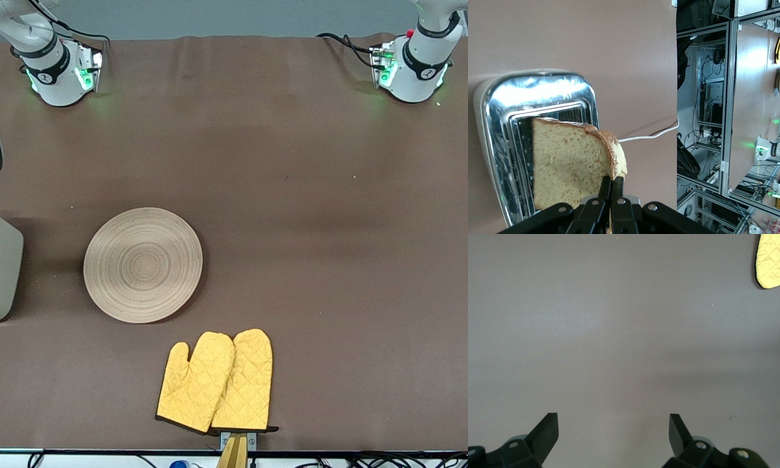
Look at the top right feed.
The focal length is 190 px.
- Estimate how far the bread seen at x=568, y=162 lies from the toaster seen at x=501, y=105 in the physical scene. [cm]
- roughly 11.3 cm
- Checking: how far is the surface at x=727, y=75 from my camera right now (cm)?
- roughly 118.2 cm
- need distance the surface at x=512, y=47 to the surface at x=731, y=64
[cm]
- roughly 119.1 cm
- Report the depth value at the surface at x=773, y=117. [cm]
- roughly 200.2 cm
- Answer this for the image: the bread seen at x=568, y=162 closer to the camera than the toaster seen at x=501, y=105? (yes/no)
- yes
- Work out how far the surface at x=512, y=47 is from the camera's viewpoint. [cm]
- roughly 36.9 cm
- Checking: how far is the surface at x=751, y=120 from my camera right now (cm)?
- roughly 149.9 cm
